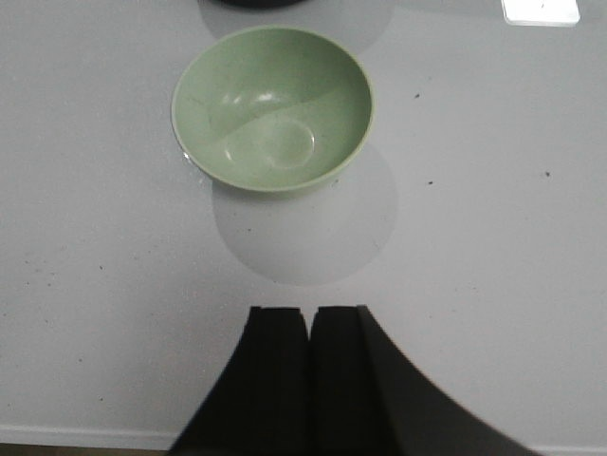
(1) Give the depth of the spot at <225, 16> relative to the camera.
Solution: 42.4 centimeters.
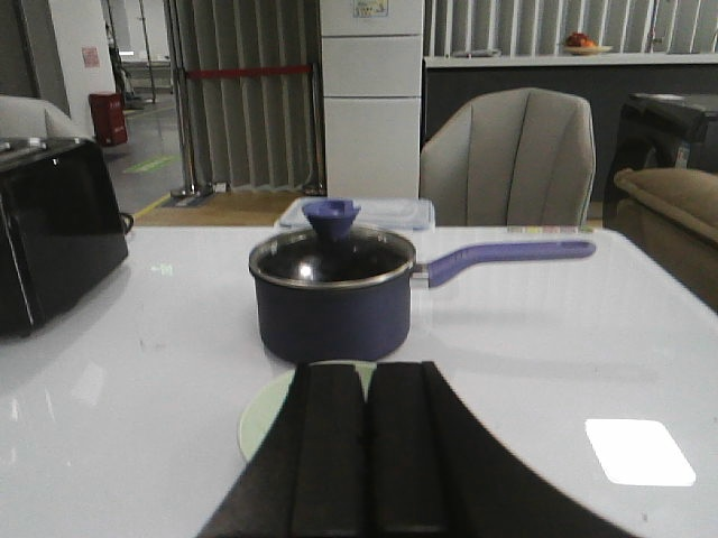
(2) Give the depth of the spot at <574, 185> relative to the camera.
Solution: 140.2 centimeters.
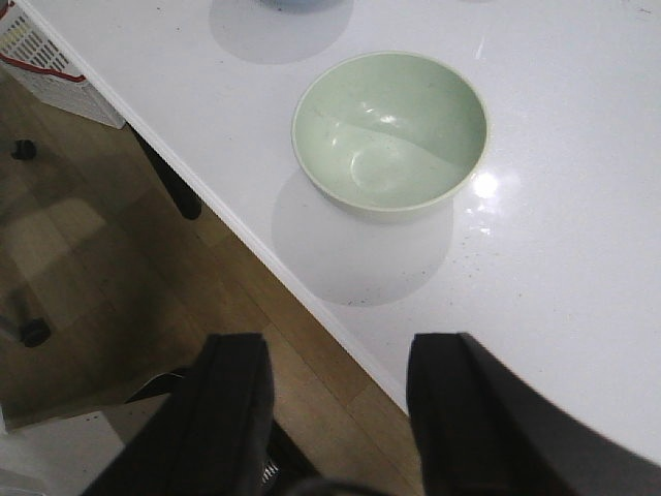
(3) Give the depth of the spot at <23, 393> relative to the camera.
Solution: 115.0 centimeters.
